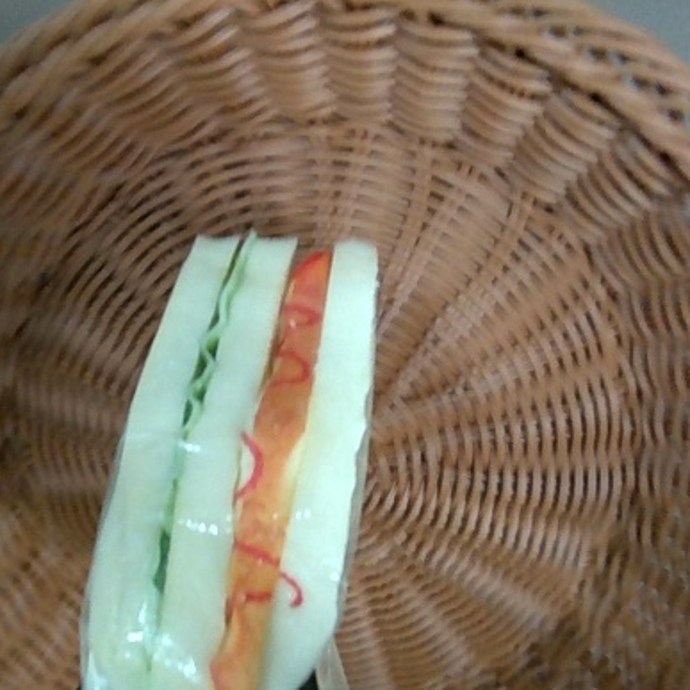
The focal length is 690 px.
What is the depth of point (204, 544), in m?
0.121
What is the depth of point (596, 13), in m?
0.159
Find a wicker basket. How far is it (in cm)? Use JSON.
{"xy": [612, 451], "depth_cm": 22.3}
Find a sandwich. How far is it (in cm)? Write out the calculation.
Location: (229, 517)
Edges: (106, 501), (351, 549)
Size in the image = √((351 − 106)² + (549 − 501)²) = 250 px
Real size ≈ 4.5 cm
Depth = focal length × real size / size in the image = 690 × 4.5 / 250 = 12.4 cm
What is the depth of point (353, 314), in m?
0.142
